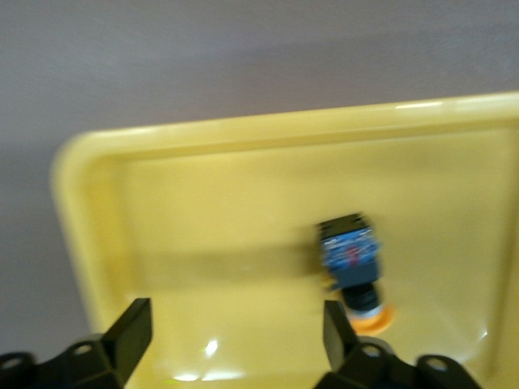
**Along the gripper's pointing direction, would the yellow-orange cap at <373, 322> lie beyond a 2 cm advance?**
yes

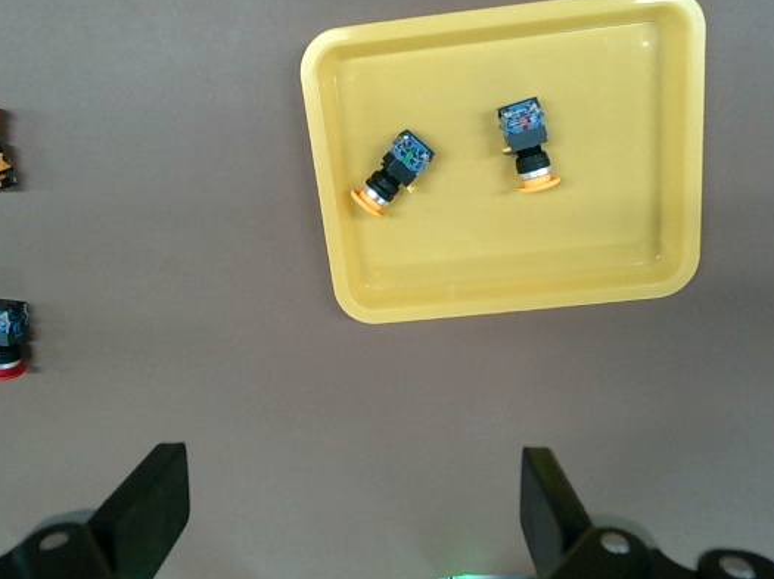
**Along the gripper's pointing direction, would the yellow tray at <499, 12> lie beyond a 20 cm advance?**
yes

